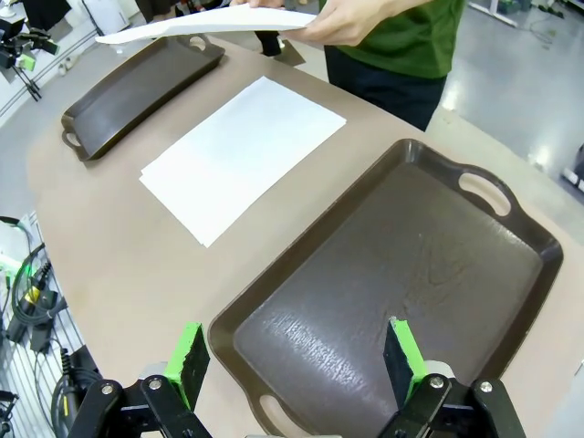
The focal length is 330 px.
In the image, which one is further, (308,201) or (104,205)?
(104,205)

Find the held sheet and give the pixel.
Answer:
[204,26]

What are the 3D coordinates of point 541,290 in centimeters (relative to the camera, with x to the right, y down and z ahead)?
(30.4, 7.5, 31.8)

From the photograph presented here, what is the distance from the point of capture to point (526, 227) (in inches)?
14.26

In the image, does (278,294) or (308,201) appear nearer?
(278,294)

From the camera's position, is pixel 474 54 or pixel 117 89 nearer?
pixel 117 89

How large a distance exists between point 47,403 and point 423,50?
1.06 meters

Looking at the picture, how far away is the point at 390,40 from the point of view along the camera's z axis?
0.54 m

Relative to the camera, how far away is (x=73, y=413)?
44.3 cm

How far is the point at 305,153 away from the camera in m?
0.49

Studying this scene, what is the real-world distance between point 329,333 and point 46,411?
2.127ft

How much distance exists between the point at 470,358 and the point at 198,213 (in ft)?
1.35

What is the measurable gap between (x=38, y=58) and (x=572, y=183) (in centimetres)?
533.2

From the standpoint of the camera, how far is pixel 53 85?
3014mm

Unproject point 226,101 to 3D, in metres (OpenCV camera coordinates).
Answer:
(-0.128, -0.244, 0.589)

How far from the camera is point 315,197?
0.45m

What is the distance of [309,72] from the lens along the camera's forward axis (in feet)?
6.32

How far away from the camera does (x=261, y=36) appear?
190.2cm
